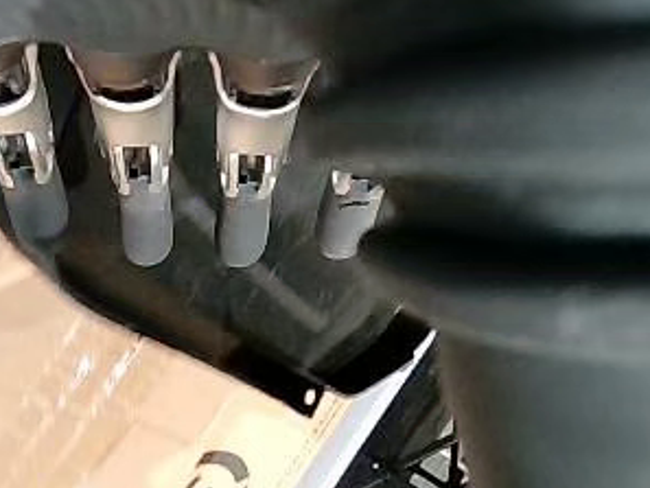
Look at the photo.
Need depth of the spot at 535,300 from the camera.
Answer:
56mm
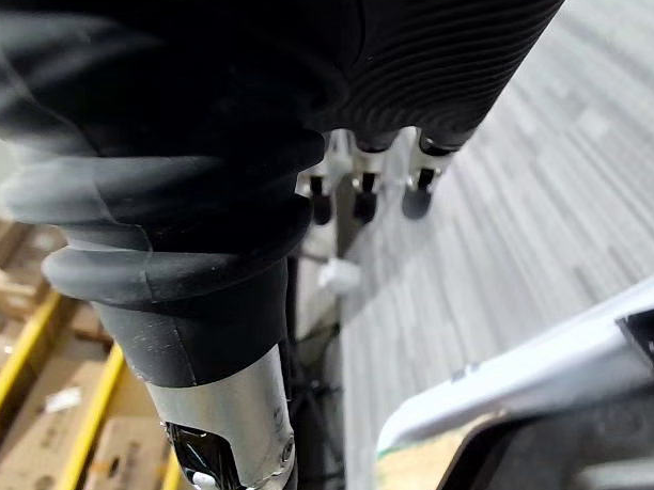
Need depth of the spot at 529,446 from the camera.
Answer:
150mm
